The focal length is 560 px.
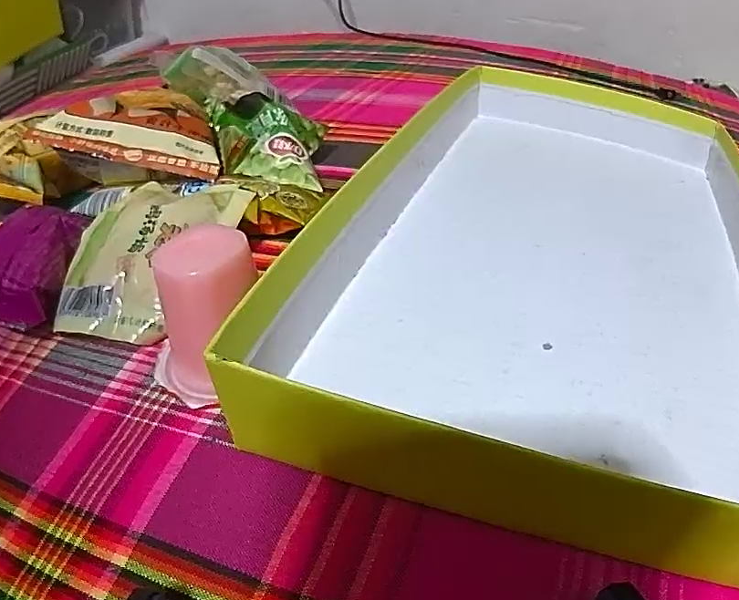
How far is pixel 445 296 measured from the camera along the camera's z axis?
184 mm

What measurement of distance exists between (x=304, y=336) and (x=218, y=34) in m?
0.84

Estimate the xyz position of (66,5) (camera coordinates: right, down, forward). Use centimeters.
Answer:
(-44.2, -47.6, 67.7)

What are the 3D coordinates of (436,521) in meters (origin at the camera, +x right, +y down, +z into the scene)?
(0.016, 0.051, 0.122)

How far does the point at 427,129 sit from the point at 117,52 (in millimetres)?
740

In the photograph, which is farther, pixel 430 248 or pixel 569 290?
pixel 430 248

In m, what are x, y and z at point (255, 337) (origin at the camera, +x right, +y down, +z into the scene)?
(-0.029, 0.009, 0.139)

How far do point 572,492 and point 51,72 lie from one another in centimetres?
79.0

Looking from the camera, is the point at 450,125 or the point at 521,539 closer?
the point at 521,539

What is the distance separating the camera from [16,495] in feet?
0.43

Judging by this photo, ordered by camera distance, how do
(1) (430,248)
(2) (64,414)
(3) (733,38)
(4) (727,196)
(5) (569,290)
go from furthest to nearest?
(3) (733,38) > (4) (727,196) > (1) (430,248) > (5) (569,290) > (2) (64,414)

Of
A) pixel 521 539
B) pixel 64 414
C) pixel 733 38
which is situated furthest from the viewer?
pixel 733 38

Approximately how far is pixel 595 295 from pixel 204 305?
0.418ft

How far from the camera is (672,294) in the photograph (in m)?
0.19

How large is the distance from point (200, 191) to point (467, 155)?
0.14 metres

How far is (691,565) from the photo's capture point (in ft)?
0.33

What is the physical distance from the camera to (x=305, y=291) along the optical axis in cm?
16.5

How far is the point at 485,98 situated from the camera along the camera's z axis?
1.072 ft

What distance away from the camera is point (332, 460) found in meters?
0.12

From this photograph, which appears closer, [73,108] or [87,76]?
[73,108]

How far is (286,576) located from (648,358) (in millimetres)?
124

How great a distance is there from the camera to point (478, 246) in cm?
20.9

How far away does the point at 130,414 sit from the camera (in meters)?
0.15
